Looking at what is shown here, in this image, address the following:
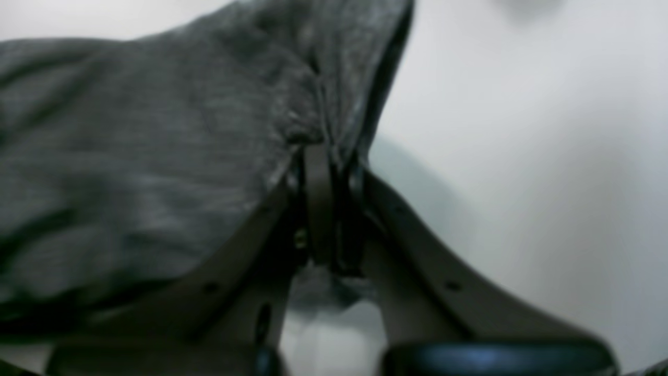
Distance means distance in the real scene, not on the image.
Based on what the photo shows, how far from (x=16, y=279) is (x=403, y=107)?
0.216 meters

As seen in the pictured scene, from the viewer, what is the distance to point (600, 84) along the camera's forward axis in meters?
0.209

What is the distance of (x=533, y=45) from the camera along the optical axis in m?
0.198

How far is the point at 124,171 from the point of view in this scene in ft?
0.457

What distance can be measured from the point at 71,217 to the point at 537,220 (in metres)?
0.276

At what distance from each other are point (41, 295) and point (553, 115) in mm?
316

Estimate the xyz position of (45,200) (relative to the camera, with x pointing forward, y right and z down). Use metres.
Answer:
(0.131, -0.135, 0.005)

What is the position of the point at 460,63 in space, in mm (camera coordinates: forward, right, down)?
(188, 83, -83)

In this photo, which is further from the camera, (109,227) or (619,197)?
(619,197)

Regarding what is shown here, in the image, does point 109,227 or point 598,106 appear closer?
point 109,227

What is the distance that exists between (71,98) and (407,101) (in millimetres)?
178

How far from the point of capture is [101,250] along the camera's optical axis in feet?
0.439

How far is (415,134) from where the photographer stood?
0.599 ft

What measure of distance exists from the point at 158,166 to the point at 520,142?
225 millimetres

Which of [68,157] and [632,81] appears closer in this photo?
[68,157]

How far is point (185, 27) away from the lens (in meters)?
0.145

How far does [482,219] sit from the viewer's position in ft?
0.632

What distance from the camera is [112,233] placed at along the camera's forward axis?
13.6 centimetres

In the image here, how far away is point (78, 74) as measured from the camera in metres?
0.134

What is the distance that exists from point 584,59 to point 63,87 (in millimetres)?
321

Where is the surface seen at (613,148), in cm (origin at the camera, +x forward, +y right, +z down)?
(21.3, 20.9, -3.0)
